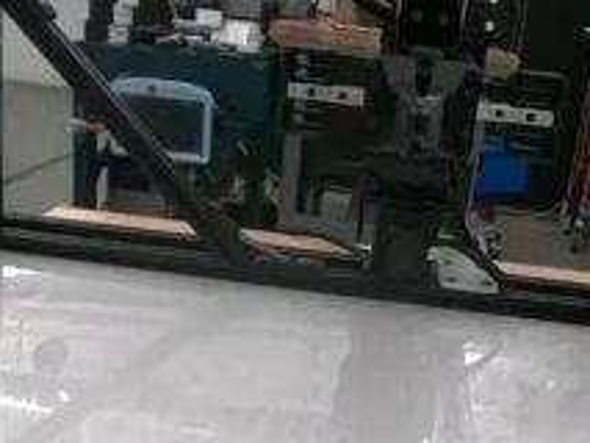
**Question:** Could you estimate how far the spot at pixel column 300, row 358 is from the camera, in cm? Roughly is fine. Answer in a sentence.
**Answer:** From where the picture was taken, the spot at pixel column 300, row 358 is about 59 centimeters away.

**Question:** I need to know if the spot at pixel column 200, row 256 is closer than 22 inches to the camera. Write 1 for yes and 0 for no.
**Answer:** 0

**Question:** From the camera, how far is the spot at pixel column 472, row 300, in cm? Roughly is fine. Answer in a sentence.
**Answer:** From where the picture was taken, the spot at pixel column 472, row 300 is about 72 centimeters away.

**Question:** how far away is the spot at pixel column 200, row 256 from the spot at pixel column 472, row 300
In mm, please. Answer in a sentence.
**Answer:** The segment joining the spot at pixel column 472, row 300 and the spot at pixel column 200, row 256 has a length of 226 millimeters.

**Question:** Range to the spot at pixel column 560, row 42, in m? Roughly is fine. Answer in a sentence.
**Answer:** The spot at pixel column 560, row 42 is at a depth of 3.96 meters.

